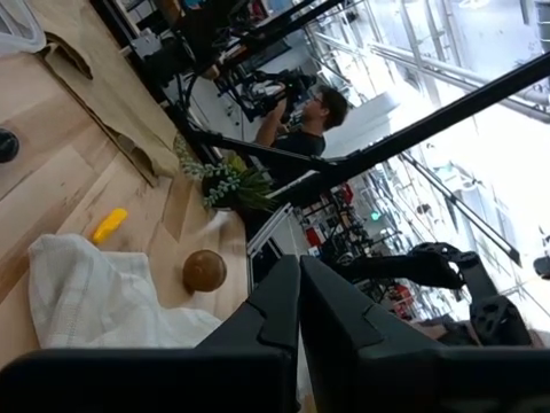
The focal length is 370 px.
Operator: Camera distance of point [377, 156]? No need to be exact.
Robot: Roughly 77 cm
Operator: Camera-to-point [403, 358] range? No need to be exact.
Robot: Roughly 4 cm
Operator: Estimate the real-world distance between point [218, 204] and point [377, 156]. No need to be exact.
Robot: Roughly 34 cm
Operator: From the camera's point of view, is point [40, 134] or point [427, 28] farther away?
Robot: Point [427, 28]
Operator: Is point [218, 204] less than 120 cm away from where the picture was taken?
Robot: Yes
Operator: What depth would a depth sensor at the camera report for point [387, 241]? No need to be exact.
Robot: Roughly 434 cm
